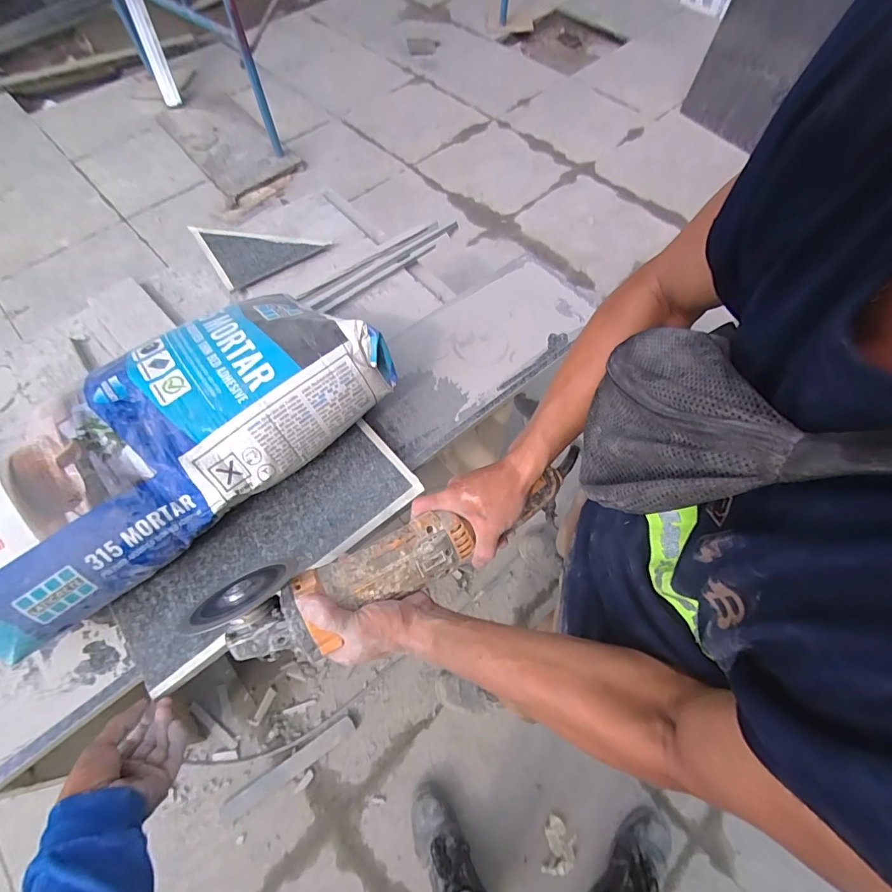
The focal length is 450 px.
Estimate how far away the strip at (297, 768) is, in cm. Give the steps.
Opposite edges: (224, 815), (354, 721)
Physical span: about 39.1 cm
Apparent span = sqrt((354 - 224)^2 + (815 - 721)^2) = 160 px
Distance from the camera = focal length * physical span / apparent span = 450 * 39.1 / 160 = 110.0 cm
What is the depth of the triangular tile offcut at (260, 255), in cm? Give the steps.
Opposite edges: (188, 228), (331, 245)
Physical span: about 27.5 cm
Apparent span = sqrt((331 - 188)^2 + (245 - 228)^2) = 144 px
Distance from the camera = focal length * physical span / apparent span = 450 * 27.5 / 144 = 85.9 cm
